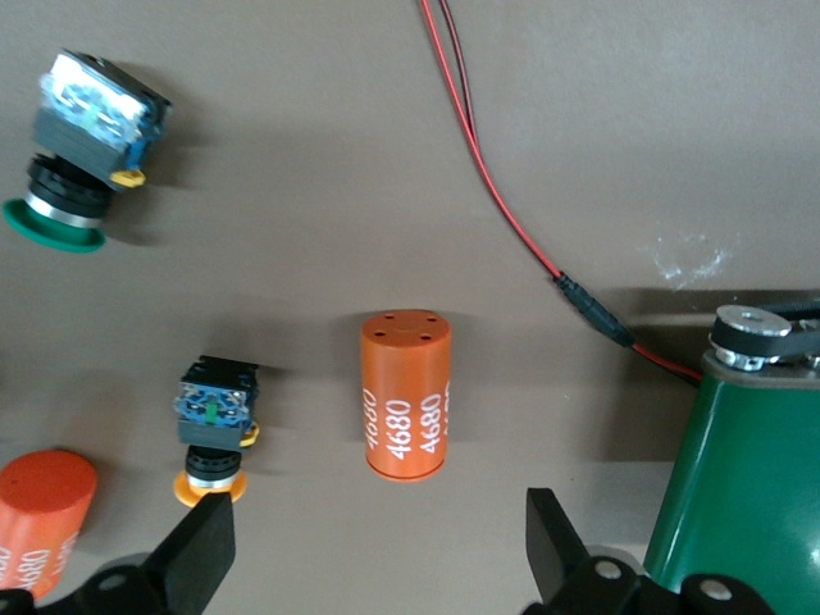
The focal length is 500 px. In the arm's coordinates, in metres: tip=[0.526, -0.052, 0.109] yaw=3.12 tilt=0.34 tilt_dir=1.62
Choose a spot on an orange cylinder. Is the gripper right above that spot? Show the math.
Orange cylinder: pixel (409, 399)
Spot straight below the gripper: (386, 377)
Gap right in the image: about 0.010 m
Gap up in the image: about -0.012 m
Image right, in the arm's axes = (cos(yaw), sin(yaw)) = (cos(3.12), sin(3.12)) = (-1.000, 0.022)
Image up, in the arm's axes = (-sin(yaw), cos(yaw)) = (-0.022, -1.000)
Move = gap right * image right + gap up * image up = 0.010 * (-1.000, 0.022) + (-0.012) * (-0.022, -1.000) = (-0.010, 0.012) m
New position = tip + move = (0.526, -0.052) + (-0.010, 0.012) = (0.516, -0.040) m
Distance to move = sqrt((-0.010)^2 + 0.012^2) = 0.016 m
Lined up (within 0.02 m)? 0.016 < 0.02, so yes
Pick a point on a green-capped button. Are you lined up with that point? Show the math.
Green-capped button: pixel (80, 154)
Spot straight below the gripper: (386, 377)
Gap right in the image: about -0.122 m
Gap up in the image: about 0.103 m
Image right, in the arm's axes = (cos(yaw), sin(yaw)) = (cos(3.12), sin(3.12)) = (-1.000, 0.022)
Image up, in the arm's axes = (-sin(yaw), cos(yaw)) = (-0.022, -1.000)
Move = gap right * image right + gap up * image up = -0.122 * (-1.000, 0.022) + 0.103 * (-0.022, -1.000) = (0.120, -0.106) m
New position = tip + move = (0.526, -0.052) + (0.120, -0.106) = (0.646, -0.158) m
Distance to move = sqrt(0.120^2 + (-0.106)^2) = 0.160 m
Lined up (within 0.02 m)? 0.160 >= 0.02, so no
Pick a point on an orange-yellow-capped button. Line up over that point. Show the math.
Orange-yellow-capped button: pixel (215, 423)
Spot straight below the gripper: (386, 377)
Gap right in the image: about -0.090 m
Gap up in the image: about -0.032 m
Image right, in the arm's axes = (cos(yaw), sin(yaw)) = (cos(3.12), sin(3.12)) = (-1.000, 0.022)
Image up, in the arm's axes = (-sin(yaw), cos(yaw)) = (-0.022, -1.000)
Move = gap right * image right + gap up * image up = -0.090 * (-1.000, 0.022) + (-0.032) * (-0.022, -1.000) = (0.091, 0.030) m
New position = tip + move = (0.526, -0.052) + (0.091, 0.030) = (0.617, -0.022) m
Distance to move = sqrt(0.091^2 + 0.030^2) = 0.096 m
Lined up to begin with (within 0.02 m)? 0.096 >= 0.02, so no
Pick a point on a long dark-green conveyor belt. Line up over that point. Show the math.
Long dark-green conveyor belt: pixel (745, 487)
Spot straight below the gripper: (386, 377)
Gap right in the image: about 0.170 m
Gap up in the image: about -0.053 m
Image right, in the arm's axes = (cos(yaw), sin(yaw)) = (cos(3.12), sin(3.12)) = (-1.000, 0.022)
Image up, in the arm's axes = (-sin(yaw), cos(yaw)) = (-0.022, -1.000)
Move = gap right * image right + gap up * image up = 0.170 * (-1.000, 0.022) + (-0.053) * (-0.022, -1.000) = (-0.169, 0.057) m
New position = tip + move = (0.526, -0.052) + (-0.169, 0.057) = (0.357, 0.005) m
Distance to move = sqrt((-0.169)^2 + 0.057^2) = 0.178 m
Lined up to begin with (within 0.02 m)? 0.178 >= 0.02, so no
